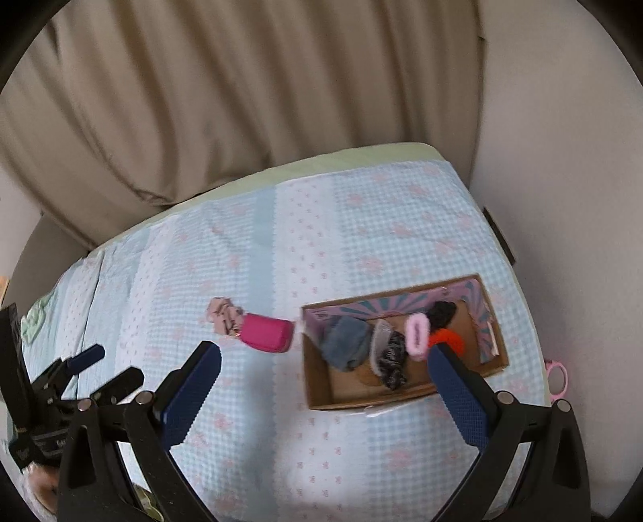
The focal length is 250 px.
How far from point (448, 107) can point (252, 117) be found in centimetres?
64.1

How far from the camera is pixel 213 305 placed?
0.533m

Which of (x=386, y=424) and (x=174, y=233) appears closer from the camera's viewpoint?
(x=386, y=424)

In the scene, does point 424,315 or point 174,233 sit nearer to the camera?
point 424,315

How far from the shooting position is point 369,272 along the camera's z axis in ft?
1.642

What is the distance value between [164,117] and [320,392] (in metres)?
0.884

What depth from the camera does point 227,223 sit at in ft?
2.257

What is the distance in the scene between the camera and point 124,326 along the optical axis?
594 mm

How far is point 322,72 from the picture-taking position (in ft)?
1.796

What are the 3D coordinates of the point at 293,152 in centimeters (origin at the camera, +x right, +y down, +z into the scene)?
(-10.4, -41.9, 79.3)

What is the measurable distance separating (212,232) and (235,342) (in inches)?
14.28

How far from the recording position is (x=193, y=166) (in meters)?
0.743

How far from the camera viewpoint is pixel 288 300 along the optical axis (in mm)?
515

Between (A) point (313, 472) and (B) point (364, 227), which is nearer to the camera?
(A) point (313, 472)

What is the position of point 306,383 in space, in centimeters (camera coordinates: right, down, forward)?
(-2.4, 15.9, 32.9)

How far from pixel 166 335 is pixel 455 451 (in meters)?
0.692

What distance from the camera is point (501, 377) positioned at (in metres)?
0.322

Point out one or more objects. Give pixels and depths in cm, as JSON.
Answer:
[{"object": "pouch", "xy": [267, 332], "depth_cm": 44.8}, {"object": "box", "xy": [321, 385], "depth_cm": 36.5}]
